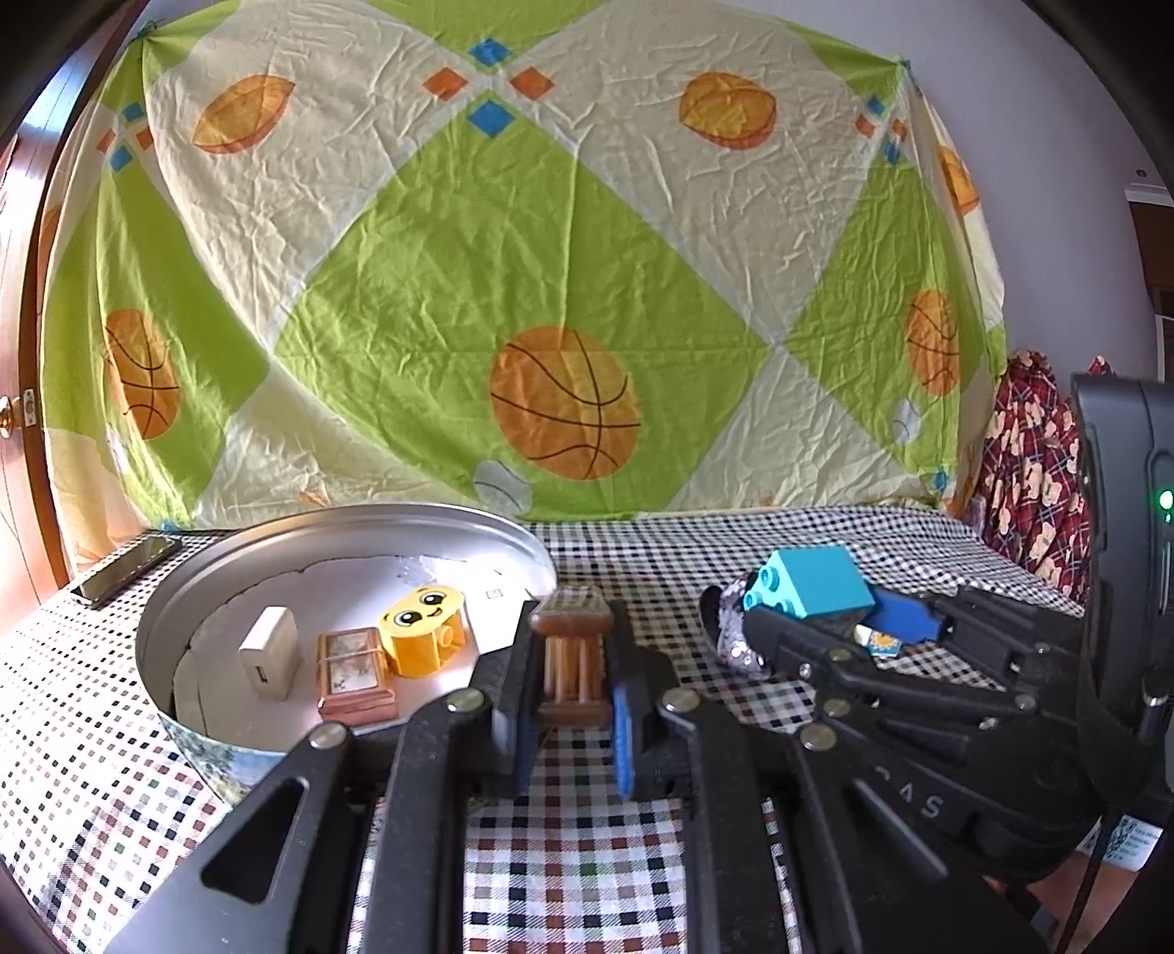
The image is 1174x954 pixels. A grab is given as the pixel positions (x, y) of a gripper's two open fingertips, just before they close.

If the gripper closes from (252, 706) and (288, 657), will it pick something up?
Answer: No

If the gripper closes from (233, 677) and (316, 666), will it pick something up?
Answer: Yes

